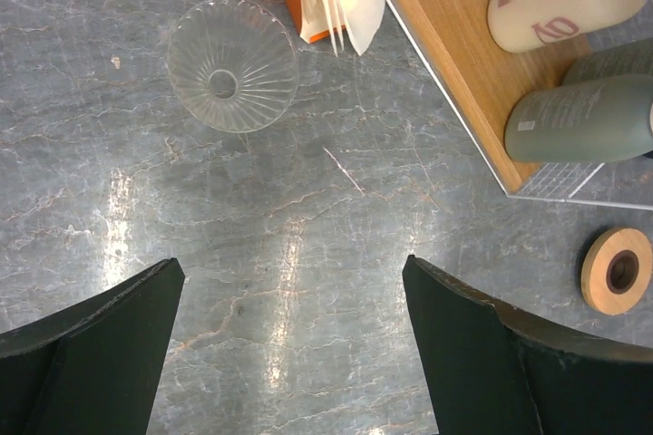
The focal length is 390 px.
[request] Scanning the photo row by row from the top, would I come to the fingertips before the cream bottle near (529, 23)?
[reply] No
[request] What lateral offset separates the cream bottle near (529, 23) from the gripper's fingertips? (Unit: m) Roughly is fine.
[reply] Right by 0.23 m
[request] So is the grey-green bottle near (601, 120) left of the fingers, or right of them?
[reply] Right
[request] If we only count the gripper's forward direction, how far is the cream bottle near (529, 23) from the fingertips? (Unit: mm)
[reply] 303 mm
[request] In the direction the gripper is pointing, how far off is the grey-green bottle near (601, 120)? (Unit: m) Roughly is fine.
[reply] 0.20 m
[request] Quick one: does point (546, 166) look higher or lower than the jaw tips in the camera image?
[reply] Higher
